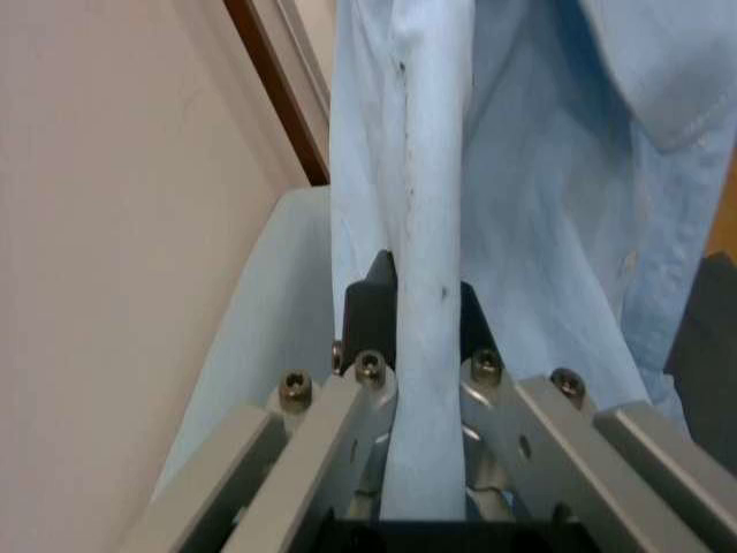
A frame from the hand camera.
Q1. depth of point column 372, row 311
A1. 11.5 cm.

